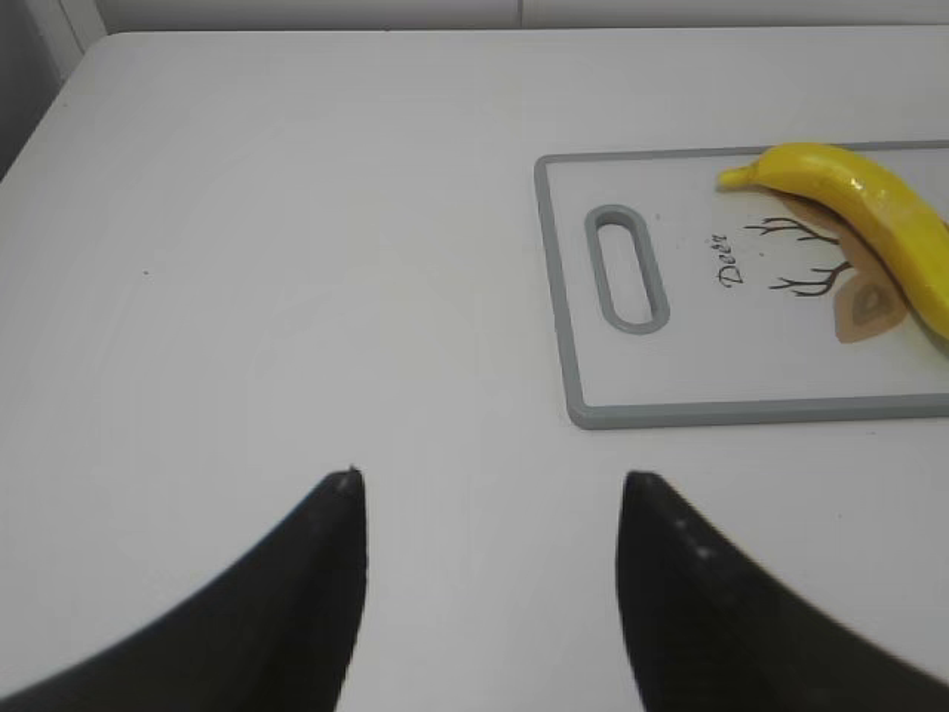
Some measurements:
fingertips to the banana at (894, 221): 41.9 cm
